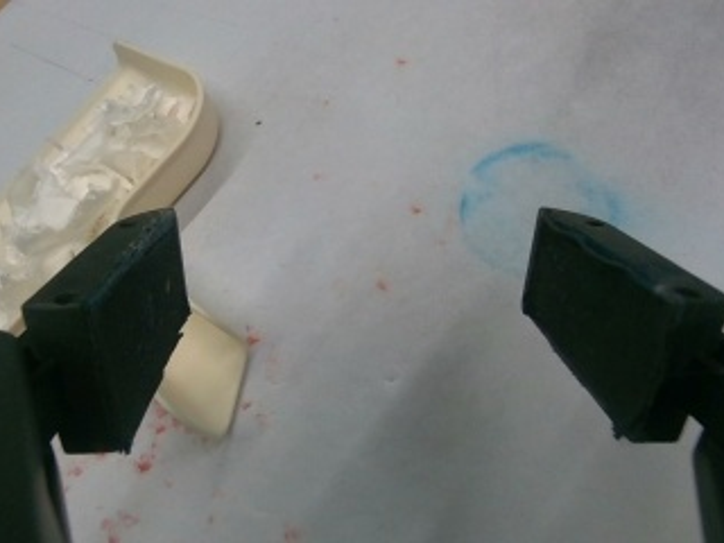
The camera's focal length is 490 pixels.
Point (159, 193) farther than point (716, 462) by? 11.7 cm
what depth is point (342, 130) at 19.3 cm
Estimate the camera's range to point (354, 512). 12.9 cm
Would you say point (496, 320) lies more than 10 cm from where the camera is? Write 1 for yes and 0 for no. 1
